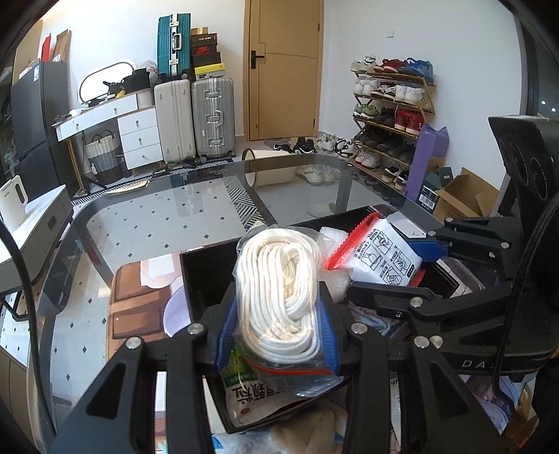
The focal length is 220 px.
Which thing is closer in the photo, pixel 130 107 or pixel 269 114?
pixel 130 107

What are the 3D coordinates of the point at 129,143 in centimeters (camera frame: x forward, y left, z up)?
(135.6, 124.0, 73.7)

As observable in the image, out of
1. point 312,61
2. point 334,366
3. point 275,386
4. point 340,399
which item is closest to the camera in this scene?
point 334,366

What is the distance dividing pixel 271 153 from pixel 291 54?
1.623m

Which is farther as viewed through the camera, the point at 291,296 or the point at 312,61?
the point at 312,61

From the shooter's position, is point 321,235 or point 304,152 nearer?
point 321,235

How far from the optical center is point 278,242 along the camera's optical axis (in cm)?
13.7

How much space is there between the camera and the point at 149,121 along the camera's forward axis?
1.333 m

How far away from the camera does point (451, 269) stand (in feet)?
0.749

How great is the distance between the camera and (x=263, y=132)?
2275 millimetres

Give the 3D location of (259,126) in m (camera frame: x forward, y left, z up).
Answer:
(2.209, 0.216, 1.187)

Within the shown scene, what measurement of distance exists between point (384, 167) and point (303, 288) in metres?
1.837

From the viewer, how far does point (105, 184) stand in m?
1.465

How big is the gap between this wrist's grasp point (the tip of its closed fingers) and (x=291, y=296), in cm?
2.4

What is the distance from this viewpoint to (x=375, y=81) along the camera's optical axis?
122.6 cm

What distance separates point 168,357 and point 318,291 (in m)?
0.080

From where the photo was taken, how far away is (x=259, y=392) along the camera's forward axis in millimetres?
92

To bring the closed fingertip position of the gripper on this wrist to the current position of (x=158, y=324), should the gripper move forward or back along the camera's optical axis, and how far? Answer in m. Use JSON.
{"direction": "forward", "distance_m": 0.036}

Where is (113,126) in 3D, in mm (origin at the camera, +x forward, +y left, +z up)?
(1240, 1397, 892)

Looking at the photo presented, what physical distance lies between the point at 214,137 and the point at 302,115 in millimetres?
1229

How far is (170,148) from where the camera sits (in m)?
1.539

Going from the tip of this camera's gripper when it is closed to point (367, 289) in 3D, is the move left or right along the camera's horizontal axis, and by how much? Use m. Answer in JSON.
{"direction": "right", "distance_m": 0.054}

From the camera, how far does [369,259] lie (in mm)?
133

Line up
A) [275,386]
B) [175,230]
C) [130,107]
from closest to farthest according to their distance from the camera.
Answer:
[275,386]
[175,230]
[130,107]

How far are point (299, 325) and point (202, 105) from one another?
1.805 metres

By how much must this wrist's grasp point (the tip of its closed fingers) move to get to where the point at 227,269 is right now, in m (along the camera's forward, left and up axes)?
(0.030, 0.039, 0.006)
